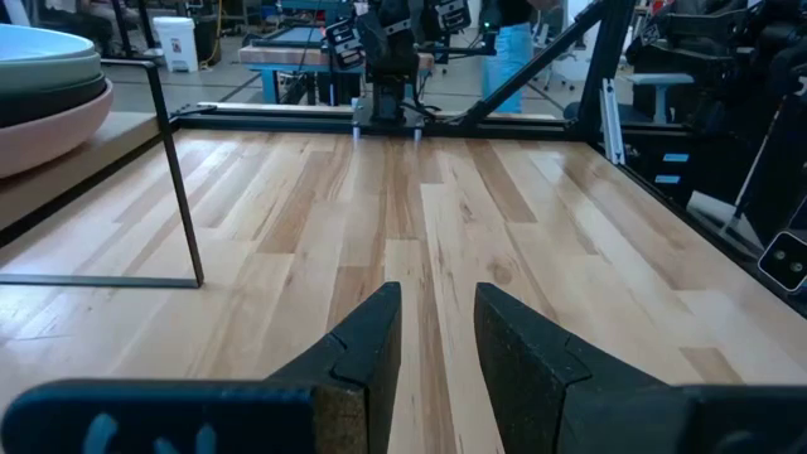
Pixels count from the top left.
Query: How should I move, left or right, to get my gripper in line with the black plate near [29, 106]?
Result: For alignment with the black plate near [29, 106], the direction of travel is left.
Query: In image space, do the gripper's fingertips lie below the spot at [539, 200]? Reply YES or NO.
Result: YES.
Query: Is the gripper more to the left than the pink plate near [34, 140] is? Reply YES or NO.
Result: NO
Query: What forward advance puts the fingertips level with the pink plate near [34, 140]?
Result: Measured along the approach axis, the fingertips are short of the pink plate near [34, 140] by 0.075 m.
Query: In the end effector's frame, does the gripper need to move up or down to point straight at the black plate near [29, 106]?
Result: To aim directly at the black plate near [29, 106], the end effector must shift, in its own frame, up.
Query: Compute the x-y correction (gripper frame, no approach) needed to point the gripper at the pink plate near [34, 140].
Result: To line the gripper up with the pink plate near [34, 140] in its own frame, it should move 0.166 m left and 0.033 m up.
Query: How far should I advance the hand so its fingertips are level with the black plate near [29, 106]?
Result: For the fingertips to be even with the black plate near [29, 106], the arm must advance 0.075 m.
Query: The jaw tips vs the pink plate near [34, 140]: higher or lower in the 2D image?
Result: The jaw tips are lower in the 2D image.
